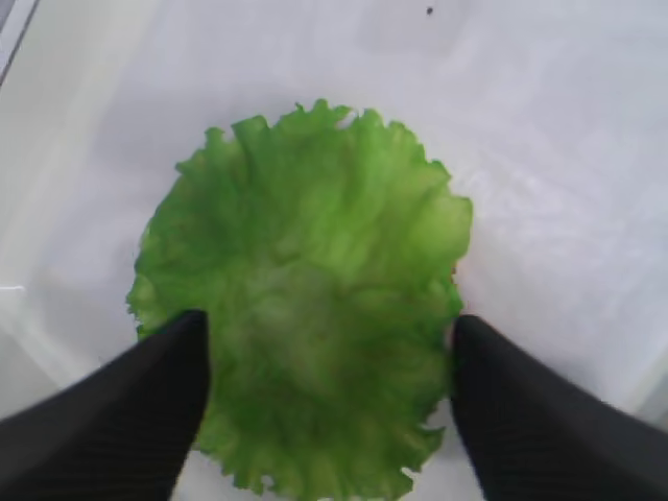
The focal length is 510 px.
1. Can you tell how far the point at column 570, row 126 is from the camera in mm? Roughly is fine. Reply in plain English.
143 millimeters or so.
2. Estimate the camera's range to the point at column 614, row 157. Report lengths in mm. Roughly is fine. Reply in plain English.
Somewhere near 139 millimeters.
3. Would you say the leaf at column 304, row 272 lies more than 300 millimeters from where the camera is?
no
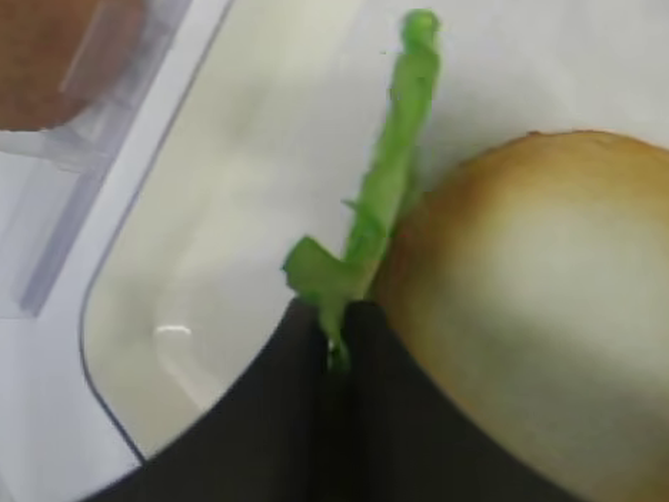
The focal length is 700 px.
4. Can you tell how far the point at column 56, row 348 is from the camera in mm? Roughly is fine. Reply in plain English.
303 millimeters or so.
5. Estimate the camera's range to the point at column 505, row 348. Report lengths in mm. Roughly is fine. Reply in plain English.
Somewhere near 164 millimeters.
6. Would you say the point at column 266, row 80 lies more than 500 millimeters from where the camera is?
no
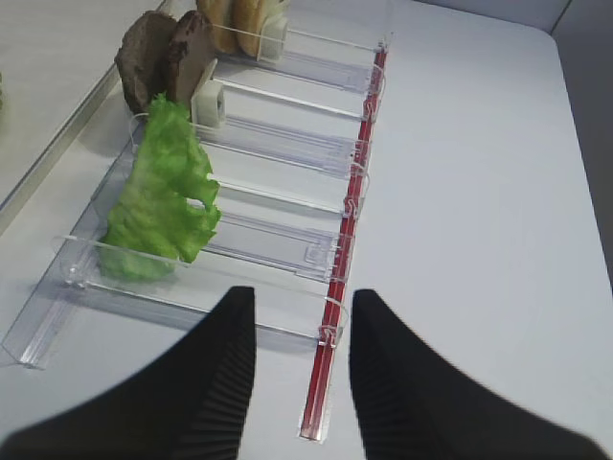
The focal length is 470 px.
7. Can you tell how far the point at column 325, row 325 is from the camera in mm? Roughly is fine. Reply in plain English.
305 millimeters or so.
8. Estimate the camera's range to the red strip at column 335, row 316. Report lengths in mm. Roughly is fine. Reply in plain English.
Somewhere near 309 millimeters.
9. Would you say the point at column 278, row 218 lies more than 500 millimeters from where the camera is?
no
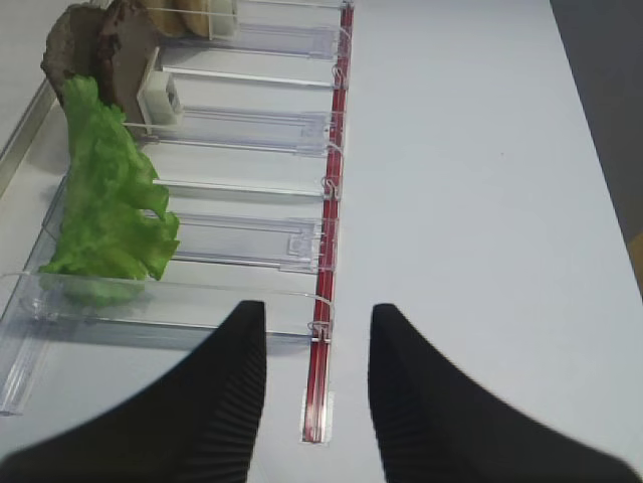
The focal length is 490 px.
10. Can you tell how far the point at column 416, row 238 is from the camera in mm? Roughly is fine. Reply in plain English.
332 millimeters or so.
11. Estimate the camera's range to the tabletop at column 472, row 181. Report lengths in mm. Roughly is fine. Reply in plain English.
Somewhere near 361 millimeters.
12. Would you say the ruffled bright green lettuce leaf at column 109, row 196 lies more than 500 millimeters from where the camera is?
no
